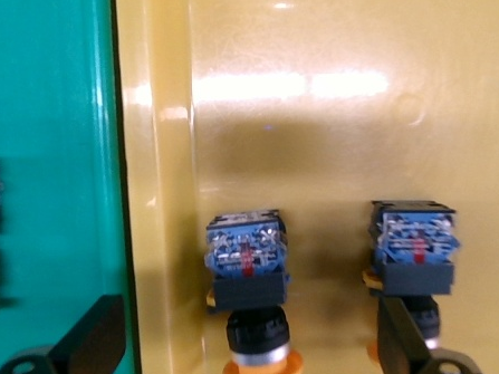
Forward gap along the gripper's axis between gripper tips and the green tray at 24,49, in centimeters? 5.9 cm.
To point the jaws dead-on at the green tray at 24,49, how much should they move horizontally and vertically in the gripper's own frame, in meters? Left by 0.116 m; up by 0.104 m.
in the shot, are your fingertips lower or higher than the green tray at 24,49 Lower.
